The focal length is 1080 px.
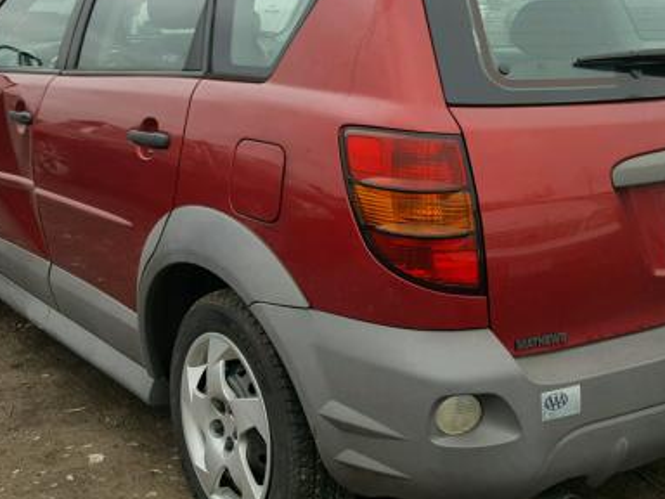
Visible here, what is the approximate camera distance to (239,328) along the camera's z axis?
9.01 feet

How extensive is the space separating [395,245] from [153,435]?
1.75 m

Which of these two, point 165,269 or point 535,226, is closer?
point 535,226

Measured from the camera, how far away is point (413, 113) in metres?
2.36

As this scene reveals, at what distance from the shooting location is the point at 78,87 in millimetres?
3488

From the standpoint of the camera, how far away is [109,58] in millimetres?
3471

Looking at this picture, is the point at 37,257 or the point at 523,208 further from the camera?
the point at 37,257

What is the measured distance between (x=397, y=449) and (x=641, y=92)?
3.37ft

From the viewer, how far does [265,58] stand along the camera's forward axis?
277 centimetres

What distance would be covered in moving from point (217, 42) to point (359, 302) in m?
0.96

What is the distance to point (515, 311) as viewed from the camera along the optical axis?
237 cm

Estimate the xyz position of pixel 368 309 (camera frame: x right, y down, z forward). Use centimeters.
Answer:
(8, 13, 240)

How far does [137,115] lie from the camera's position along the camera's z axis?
3.14 metres

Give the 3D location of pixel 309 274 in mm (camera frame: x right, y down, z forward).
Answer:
(-53, 57, 2504)

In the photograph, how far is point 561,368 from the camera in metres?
2.41

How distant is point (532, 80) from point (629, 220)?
397 millimetres

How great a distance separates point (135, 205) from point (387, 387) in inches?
44.5

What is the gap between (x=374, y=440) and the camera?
8.01ft

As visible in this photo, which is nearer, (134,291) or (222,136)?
(222,136)

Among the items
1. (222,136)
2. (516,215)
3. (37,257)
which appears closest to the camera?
(516,215)

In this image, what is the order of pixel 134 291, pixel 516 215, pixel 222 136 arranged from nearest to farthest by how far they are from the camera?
pixel 516 215
pixel 222 136
pixel 134 291

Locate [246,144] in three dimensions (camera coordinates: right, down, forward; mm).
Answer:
(-213, -262, 2694)

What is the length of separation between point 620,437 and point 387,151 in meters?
0.85
